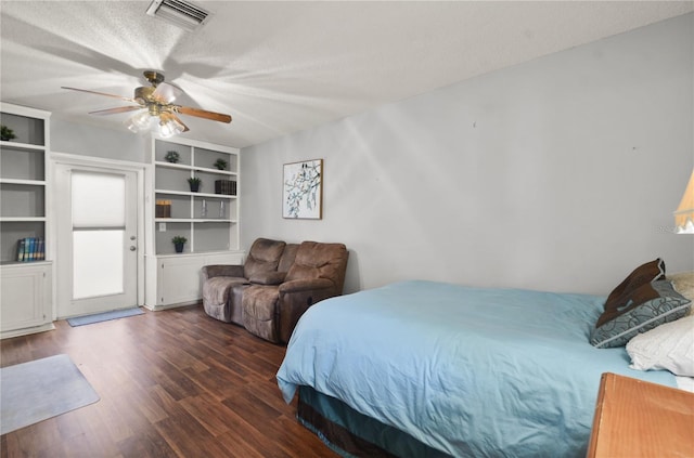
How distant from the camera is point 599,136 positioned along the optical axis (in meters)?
2.30

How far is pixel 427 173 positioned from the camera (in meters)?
3.19

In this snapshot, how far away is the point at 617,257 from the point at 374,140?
2358 mm

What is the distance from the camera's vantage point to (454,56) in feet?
8.24

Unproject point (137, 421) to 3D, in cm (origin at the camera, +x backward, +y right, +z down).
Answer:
(-208, -131, 120)

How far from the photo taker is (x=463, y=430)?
4.42 feet

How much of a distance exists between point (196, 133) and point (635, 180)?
4825mm

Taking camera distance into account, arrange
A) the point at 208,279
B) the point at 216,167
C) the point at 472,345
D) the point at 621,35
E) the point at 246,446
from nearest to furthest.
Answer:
1. the point at 472,345
2. the point at 246,446
3. the point at 621,35
4. the point at 208,279
5. the point at 216,167

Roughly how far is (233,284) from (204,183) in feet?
7.02

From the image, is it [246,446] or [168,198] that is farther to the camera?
[168,198]

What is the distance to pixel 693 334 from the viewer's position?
108cm

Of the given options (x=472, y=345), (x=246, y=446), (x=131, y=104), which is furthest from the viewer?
(x=131, y=104)

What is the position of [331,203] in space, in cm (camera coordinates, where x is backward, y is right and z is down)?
(-411, -19, -32)

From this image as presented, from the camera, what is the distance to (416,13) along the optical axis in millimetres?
1986

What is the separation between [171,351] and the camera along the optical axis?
3188mm

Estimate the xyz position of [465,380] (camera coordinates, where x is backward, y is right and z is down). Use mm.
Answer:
(-1373, 488, 623)

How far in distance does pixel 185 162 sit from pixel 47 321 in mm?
2632

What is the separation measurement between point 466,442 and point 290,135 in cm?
417

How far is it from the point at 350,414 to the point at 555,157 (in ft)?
7.42

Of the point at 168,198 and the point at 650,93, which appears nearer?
the point at 650,93

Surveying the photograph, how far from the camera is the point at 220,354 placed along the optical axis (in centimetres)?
314

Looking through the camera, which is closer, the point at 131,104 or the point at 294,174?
the point at 131,104

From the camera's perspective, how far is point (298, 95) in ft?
10.8
